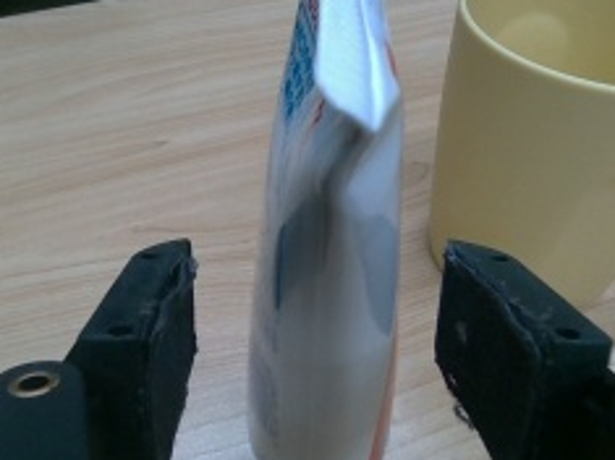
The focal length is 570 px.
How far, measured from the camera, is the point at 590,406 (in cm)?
7.3

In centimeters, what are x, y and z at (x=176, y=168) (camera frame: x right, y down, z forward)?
(-6.4, -3.0, 27.4)

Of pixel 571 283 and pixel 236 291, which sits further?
pixel 236 291

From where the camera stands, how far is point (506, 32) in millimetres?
210

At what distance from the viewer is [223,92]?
1.045ft

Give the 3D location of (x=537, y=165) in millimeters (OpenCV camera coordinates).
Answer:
(64, -18, 164)

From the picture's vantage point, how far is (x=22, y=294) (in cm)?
22.0

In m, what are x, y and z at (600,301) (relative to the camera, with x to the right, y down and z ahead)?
(0.111, 0.028, 0.223)

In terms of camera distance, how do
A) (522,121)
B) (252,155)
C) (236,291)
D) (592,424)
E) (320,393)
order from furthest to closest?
(252,155), (236,291), (522,121), (320,393), (592,424)

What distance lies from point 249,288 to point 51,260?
0.284ft

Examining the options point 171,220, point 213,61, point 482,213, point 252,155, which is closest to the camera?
point 482,213

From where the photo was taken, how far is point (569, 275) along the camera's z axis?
19.9 centimetres

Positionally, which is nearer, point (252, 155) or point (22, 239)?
point (22, 239)

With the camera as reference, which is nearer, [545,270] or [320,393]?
[320,393]

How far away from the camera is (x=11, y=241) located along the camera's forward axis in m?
0.239

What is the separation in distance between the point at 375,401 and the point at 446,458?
9.2 cm

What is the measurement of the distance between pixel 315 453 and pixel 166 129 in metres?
0.211

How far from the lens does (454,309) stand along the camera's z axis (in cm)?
9.9

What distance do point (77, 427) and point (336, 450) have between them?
0.259 ft

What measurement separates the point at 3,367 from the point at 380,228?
0.175m

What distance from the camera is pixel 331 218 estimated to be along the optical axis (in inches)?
3.02

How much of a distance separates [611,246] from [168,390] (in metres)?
0.157

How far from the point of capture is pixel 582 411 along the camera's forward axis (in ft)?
0.243
